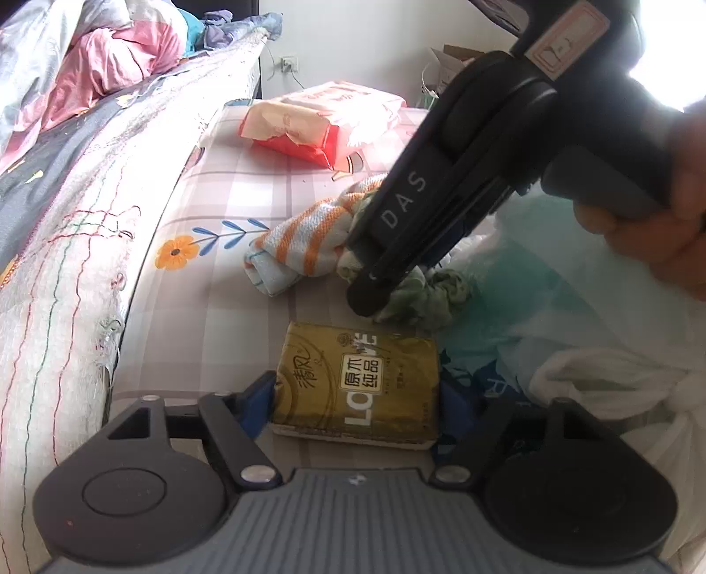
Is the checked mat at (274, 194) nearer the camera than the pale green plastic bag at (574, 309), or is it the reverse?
the pale green plastic bag
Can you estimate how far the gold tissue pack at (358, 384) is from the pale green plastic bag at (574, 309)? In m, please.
0.10 m
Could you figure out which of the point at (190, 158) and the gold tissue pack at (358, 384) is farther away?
the point at (190, 158)
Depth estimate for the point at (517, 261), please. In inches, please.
6 in
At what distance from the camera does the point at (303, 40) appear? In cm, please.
130 cm
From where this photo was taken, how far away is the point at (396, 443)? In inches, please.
5 in
